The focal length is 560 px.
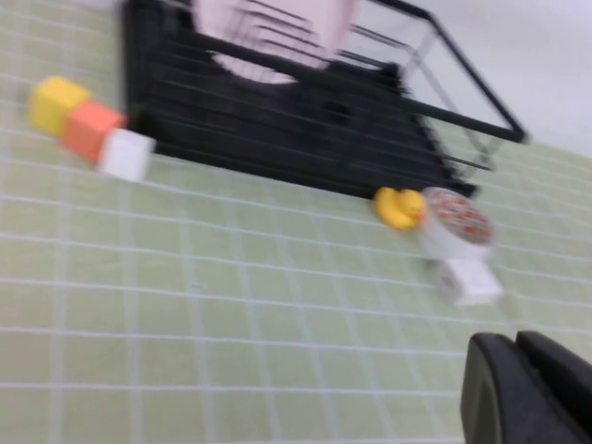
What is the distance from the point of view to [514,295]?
25.46 inches

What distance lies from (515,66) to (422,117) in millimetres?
183

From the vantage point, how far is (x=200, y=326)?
42.9cm

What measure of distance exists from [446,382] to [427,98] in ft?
1.754

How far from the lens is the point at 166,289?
0.439 metres

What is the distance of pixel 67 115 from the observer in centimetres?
48.7

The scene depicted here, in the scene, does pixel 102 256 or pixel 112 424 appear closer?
pixel 112 424

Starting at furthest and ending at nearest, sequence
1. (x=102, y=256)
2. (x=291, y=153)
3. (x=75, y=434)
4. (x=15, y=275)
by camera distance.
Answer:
1. (x=291, y=153)
2. (x=102, y=256)
3. (x=15, y=275)
4. (x=75, y=434)

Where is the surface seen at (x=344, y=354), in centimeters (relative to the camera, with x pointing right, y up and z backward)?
(4.1, -11.1, -47.2)

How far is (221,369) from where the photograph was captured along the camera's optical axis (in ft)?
1.348

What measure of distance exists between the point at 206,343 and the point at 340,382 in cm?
11.2

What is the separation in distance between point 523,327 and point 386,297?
17.4 centimetres

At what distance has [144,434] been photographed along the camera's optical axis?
354mm

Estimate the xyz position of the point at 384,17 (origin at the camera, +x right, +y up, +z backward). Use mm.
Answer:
(126, 293, -823)

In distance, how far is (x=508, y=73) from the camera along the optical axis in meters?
0.892

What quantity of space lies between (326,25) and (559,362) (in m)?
0.645

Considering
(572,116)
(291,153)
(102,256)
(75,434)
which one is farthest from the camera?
(572,116)

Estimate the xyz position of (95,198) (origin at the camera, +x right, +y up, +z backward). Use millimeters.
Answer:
(-167, 20, -473)

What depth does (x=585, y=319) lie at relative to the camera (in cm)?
67.5

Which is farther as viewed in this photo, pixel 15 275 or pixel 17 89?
pixel 17 89

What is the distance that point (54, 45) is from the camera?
601 millimetres

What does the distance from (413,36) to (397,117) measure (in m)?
0.140

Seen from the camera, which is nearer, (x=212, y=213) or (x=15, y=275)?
(x=15, y=275)
